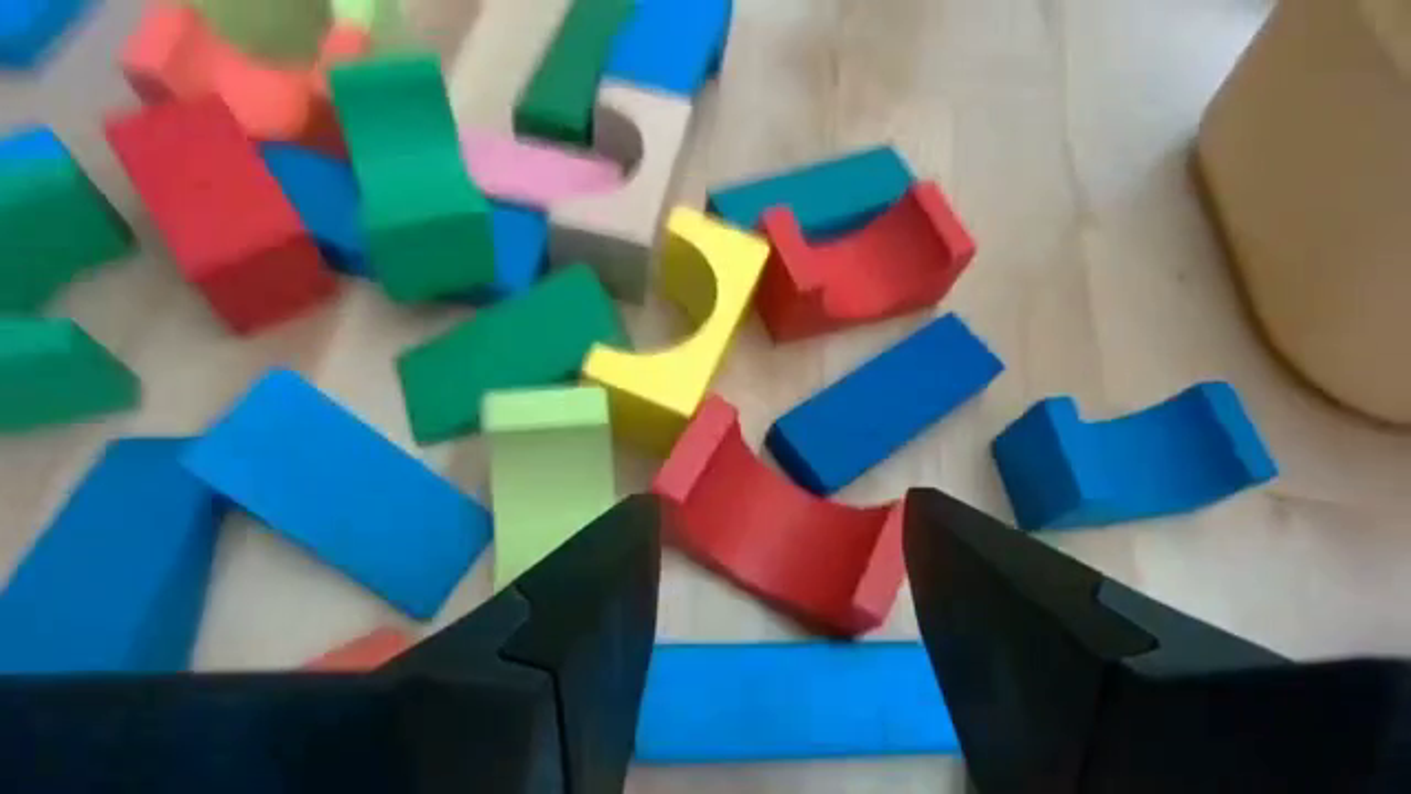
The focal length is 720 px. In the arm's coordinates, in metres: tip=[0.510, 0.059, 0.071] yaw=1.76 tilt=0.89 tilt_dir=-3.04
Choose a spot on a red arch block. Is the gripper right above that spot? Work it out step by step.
Red arch block: pixel (805, 550)
Where the gripper would land: (720, 629)
Error right in the picture ≈ 0.021 m
Error up in the picture ≈ 0.018 m
Picture right, in the arm's axes = (cos(yaw), sin(yaw)) = (cos(1.76), sin(1.76)) = (-0.188, 0.982)
Picture up, in the arm's axes = (-sin(yaw), cos(yaw)) = (-0.982, -0.188)
Move = error right * picture right + error up * picture up = 0.021 * (-0.188, 0.982) + 0.018 * (-0.982, -0.188) = (-0.022, 0.017) m
Target = tip + move = (0.510, 0.059) + (-0.022, 0.017) = (0.488, 0.076) m
Length of the move = sqrt((-0.022)^2 + 0.017^2) = 0.028 m
Lined up (within 0.02 m)? 0.028 >= 0.02, so no
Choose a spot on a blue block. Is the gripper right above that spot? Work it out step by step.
Blue block: pixel (300, 464)
Where the gripper would land: (720, 629)
Error right in the picture ≈ -0.098 m
Error up in the picture ≈ 0.029 m
Picture right, in the arm's axes = (cos(yaw), sin(yaw)) = (cos(1.76), sin(1.76)) = (-0.188, 0.982)
Picture up, in the arm's axes = (-sin(yaw), cos(yaw)) = (-0.982, -0.188)
Move = error right * picture right + error up * picture up = -0.098 * (-0.188, 0.982) + 0.029 * (-0.982, -0.188) = (-0.010, -0.102) m
Target = tip + move = (0.510, 0.059) + (-0.010, -0.102) = (0.500, -0.043) m
Length of the move = sqrt((-0.010)^2 + (-0.102)^2) = 0.102 m
Lined up (within 0.02 m)? 0.102 >= 0.02, so no
